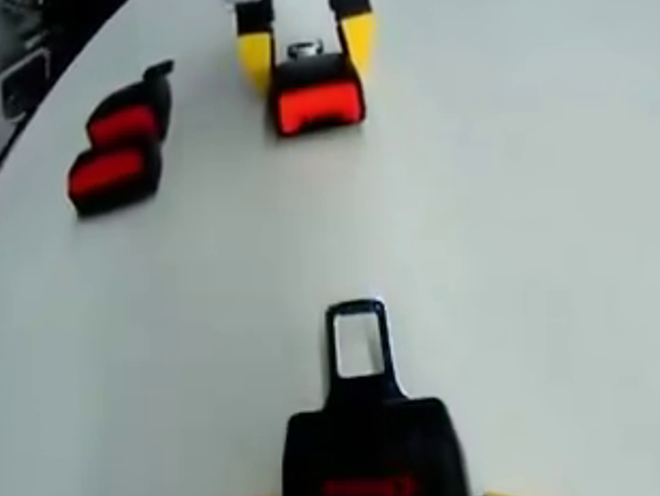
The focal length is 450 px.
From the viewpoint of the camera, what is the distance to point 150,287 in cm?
19.0

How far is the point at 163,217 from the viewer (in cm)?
22.2

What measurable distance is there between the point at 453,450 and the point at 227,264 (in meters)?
0.124

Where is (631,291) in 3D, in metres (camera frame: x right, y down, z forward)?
(0.123, 0.015, 0.155)

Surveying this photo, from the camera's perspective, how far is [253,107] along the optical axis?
0.937 feet

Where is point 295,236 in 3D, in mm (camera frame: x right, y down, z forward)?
(-15, -5, 198)

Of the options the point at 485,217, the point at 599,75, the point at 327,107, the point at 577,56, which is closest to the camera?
the point at 485,217

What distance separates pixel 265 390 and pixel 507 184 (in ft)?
0.478

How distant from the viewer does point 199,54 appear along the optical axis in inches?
14.94

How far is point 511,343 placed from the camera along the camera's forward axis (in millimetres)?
148

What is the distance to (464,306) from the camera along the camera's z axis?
0.162 m

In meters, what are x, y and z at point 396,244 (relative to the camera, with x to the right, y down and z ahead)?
(0.028, -0.002, 0.187)

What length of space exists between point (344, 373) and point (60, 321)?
13.9cm

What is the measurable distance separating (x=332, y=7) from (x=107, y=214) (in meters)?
0.182

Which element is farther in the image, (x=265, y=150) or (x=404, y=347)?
(x=265, y=150)

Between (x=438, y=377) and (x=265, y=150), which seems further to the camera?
(x=265, y=150)

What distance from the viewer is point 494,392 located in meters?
0.137

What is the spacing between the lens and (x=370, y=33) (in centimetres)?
26.0

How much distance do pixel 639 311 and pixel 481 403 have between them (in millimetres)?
80

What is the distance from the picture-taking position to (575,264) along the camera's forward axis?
16.8 centimetres

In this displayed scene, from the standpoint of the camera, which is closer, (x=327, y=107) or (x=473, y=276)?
(x=473, y=276)

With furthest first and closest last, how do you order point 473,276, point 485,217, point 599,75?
point 599,75
point 485,217
point 473,276

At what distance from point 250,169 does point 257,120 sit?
5.1 centimetres
